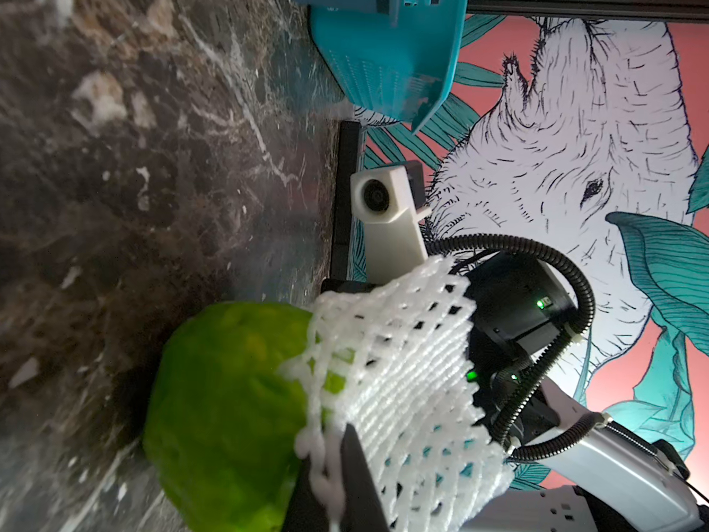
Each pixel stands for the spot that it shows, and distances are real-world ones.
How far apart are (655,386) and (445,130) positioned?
24.09 inches

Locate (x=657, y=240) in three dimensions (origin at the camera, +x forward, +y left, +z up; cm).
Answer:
(71.2, -56.7, 4.8)

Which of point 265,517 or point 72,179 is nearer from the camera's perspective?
point 72,179

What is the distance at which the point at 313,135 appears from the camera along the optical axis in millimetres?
317

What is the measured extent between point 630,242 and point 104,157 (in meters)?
0.863

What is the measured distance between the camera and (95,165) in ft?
0.266

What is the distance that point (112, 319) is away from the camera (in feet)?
0.310

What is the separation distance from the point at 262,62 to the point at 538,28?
0.740 meters

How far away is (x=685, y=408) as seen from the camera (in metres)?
0.739

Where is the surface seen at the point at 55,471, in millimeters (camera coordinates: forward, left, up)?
(84, 71, -46)

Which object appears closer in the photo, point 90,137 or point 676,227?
point 90,137

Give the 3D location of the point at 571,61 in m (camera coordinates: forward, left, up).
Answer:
(0.696, -0.417, 0.374)

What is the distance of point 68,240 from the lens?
7.7 centimetres

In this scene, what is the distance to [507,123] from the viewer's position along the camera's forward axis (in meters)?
0.715

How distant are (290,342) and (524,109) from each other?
0.763 metres

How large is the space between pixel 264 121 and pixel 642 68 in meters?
0.823

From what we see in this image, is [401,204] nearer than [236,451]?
No

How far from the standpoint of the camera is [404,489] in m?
0.123

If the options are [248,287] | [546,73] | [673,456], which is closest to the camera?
[248,287]

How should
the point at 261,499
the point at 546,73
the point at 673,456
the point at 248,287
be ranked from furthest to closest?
the point at 546,73, the point at 673,456, the point at 248,287, the point at 261,499

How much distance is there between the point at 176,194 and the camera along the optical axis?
0.384 ft

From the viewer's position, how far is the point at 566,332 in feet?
0.869

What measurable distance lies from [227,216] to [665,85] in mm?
882
